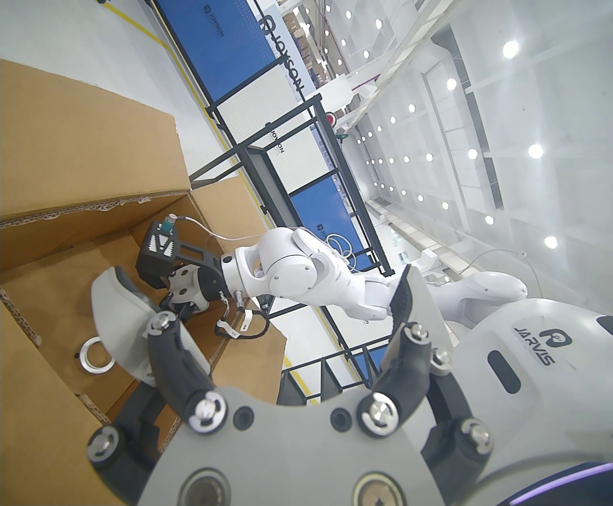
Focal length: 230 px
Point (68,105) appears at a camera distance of 193 mm.
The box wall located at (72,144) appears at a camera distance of 196 mm.
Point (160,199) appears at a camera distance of 329 mm.
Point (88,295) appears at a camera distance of 320 mm.
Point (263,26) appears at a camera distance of 2458 mm.
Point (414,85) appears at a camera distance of 4709 mm.
